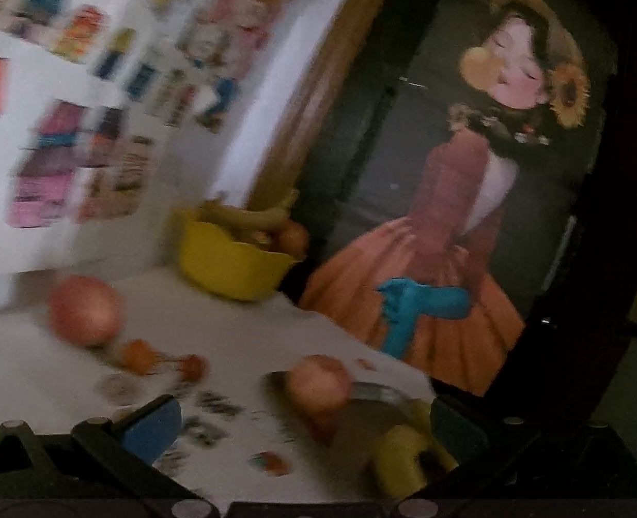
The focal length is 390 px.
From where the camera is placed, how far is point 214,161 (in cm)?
66.2

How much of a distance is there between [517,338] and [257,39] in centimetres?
96.9

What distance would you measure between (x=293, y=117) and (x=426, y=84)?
16.79 inches

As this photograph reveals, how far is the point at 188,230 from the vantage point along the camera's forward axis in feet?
1.798

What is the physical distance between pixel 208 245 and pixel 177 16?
12.35 inches

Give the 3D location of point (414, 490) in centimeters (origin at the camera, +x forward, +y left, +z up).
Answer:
(24.1, -7.2, -16.8)

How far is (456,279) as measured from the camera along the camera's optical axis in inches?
37.49

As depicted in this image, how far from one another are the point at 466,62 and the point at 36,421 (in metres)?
1.111

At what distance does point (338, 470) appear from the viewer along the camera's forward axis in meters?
0.277

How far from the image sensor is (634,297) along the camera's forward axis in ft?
2.294

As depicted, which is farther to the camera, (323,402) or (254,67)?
(254,67)

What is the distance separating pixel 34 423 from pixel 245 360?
0.255m

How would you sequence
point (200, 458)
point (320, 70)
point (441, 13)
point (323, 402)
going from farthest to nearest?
point (441, 13) > point (320, 70) > point (323, 402) > point (200, 458)

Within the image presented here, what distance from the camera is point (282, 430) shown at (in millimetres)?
304

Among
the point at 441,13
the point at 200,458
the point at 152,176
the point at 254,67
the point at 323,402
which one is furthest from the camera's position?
the point at 441,13

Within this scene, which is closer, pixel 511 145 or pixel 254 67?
pixel 254 67

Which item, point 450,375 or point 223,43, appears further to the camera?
point 450,375

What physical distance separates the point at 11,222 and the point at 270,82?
0.579 m

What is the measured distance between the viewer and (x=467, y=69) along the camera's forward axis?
893 millimetres

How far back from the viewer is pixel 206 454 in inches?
9.10

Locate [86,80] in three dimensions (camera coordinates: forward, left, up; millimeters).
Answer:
(257, 190, 157)

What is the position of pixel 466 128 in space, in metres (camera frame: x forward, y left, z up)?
(0.910, -0.380, 0.345)

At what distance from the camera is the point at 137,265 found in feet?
1.673
